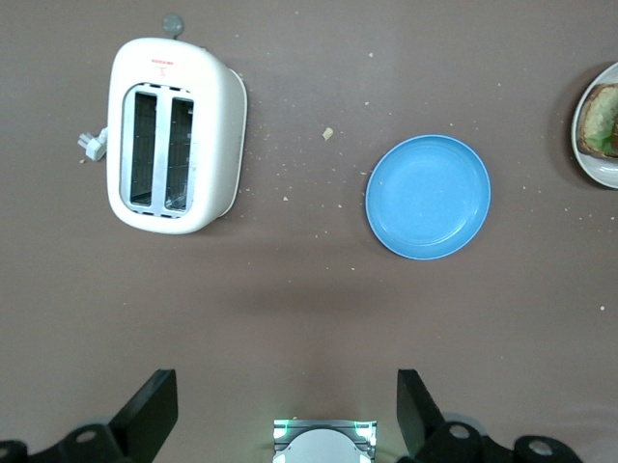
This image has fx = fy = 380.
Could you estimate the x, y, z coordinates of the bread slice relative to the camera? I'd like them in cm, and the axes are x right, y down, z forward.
[43.2, -16.0, 56.3]
